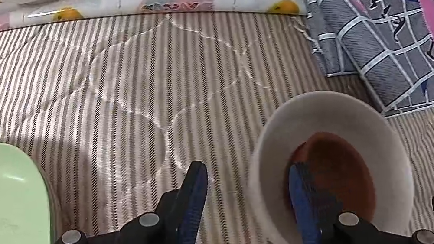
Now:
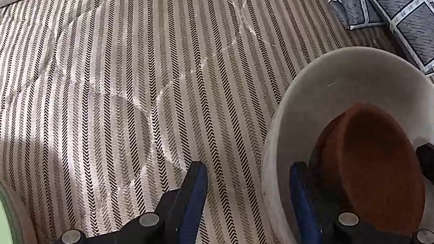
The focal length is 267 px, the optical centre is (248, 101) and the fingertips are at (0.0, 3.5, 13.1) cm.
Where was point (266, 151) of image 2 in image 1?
[251, 167]
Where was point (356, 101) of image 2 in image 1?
[321, 130]
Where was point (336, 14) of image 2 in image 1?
[318, 63]
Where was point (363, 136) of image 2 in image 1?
[325, 157]
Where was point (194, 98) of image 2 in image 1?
[201, 123]
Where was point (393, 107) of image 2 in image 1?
[354, 139]
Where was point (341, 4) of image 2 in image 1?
[322, 56]
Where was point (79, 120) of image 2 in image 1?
[108, 130]
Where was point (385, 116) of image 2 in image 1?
[346, 145]
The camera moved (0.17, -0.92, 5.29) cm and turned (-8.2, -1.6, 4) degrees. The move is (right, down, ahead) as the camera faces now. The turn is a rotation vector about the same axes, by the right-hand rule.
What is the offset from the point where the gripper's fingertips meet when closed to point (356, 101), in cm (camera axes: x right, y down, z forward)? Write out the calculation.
In image 1: (321, 130)
Lens distortion: too large to triangulate
Depth by eye ≈ 14.2 cm
Right of the camera ≈ 6.1 cm
Down from the camera ≈ 0.0 cm
Offset = (right, down, depth) - fingertips = (6.1, 0.0, 14.2) - (0.0, 3.5, 13.1) = (6.1, -3.5, 1.1) cm
If I closed now, would that point be between the fingertips? no
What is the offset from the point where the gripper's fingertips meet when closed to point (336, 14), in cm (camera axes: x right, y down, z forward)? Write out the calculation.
In image 1: (318, 63)
Lens distortion: too large to triangulate
Depth by eye ≈ 21.8 cm
Right of the camera ≈ 7.8 cm
Down from the camera ≈ -7.7 cm
Offset = (right, down, depth) - fingertips = (7.8, -7.7, 21.8) - (0.0, 3.5, 13.1) = (7.8, -11.2, 8.7) cm
If I closed now, would that point be between the fingertips? no
